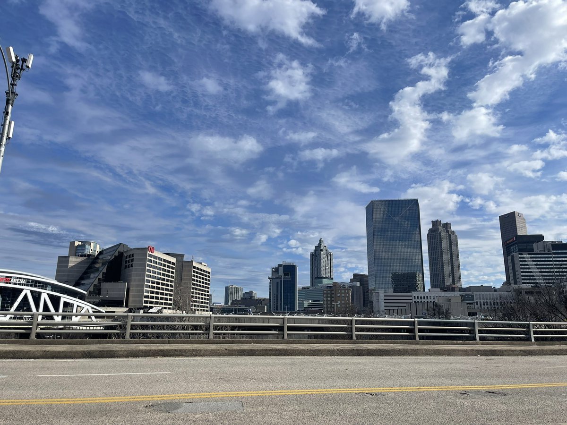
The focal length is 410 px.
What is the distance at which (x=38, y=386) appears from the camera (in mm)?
8055

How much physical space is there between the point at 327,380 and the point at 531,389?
14.8 feet

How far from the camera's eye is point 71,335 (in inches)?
1133

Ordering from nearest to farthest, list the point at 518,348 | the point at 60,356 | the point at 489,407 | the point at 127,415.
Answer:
the point at 127,415 < the point at 489,407 < the point at 60,356 < the point at 518,348

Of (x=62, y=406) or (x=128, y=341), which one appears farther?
(x=128, y=341)

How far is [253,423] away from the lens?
19.2 feet

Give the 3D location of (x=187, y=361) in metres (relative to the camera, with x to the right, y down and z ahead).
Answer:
(-2.96, 4.58, 12.53)

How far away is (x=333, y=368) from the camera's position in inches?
460

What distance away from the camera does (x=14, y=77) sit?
51.1 feet

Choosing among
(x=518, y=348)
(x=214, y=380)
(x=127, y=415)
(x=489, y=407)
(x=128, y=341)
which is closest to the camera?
(x=127, y=415)

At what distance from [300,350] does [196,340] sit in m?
4.15

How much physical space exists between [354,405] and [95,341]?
1108 cm

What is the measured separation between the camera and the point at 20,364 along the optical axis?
36.9ft

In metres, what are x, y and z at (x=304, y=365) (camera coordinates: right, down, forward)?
(0.61, 4.57, 12.14)

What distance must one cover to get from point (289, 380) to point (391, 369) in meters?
4.01

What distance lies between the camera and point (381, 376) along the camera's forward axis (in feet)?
34.1

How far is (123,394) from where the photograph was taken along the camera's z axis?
7.52 metres

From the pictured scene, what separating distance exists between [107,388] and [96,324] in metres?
8.92

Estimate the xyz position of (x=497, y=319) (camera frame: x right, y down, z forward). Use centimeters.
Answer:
(3217, 1610, 6116)

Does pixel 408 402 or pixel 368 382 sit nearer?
pixel 408 402

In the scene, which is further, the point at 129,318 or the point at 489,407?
the point at 129,318

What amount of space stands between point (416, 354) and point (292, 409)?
1090cm

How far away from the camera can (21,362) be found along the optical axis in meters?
11.5
